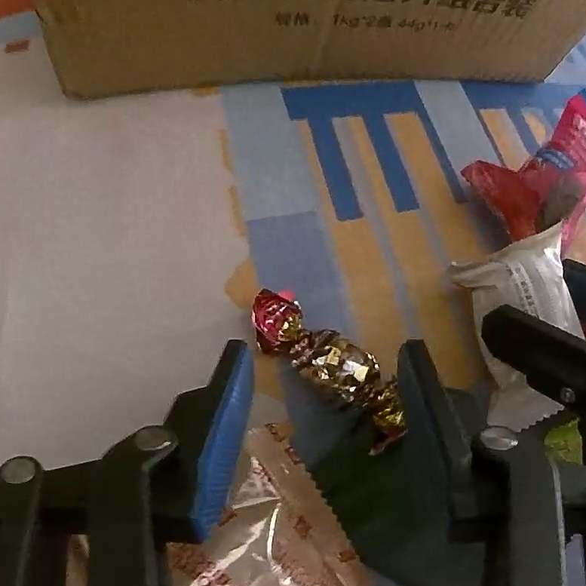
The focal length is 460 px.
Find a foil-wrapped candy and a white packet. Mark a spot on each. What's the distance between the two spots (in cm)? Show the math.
Foil-wrapped candy: at (325, 356), depth ≈ 12.5 cm
White packet: at (522, 274), depth ≈ 13.2 cm
Gap across the image ≈ 6.4 cm
Depth gap = 13.2 − 12.5 = 0.7 cm
Straight-line distance = √(gap across the image² + depth gap²) = √(6.4² + 0.7²) = 6.4 cm
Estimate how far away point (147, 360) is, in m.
0.130
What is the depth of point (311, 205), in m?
0.163
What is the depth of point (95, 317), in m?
0.132
